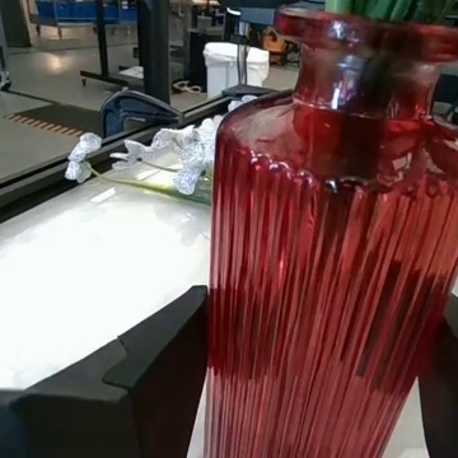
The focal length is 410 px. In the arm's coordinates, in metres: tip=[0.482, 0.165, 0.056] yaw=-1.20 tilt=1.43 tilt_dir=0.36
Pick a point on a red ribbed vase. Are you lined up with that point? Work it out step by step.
Red ribbed vase: pixel (341, 253)
Going straight down, the gripper lands at: (272, 457)
Error right in the image ≈ 0.001 m
Error up in the image ≈ -0.026 m (measured in the arm's xy plane; from this camera angle, the point appears above the landing spot)
Image right, in the arm's axes = (cos(yaw), sin(yaw)) = (cos(-1.20), sin(-1.20)) = (0.362, -0.932)
Image up, in the arm's axes = (-sin(yaw), cos(yaw)) = (0.932, 0.362)
Move = error right × image right + error up × image up = 0.001 × (0.362, -0.932) + (-0.026) × (0.932, 0.362) = (-0.024, -0.010) m
Goal = tip + move = (0.482, 0.165) + (-0.024, -0.010) = (0.458, 0.155) m
Distance to move = √((-0.024)² + (-0.010)²) = 0.026 m
Lined up (within 0.02 m)? 0.026 ≥ 0.02, so no
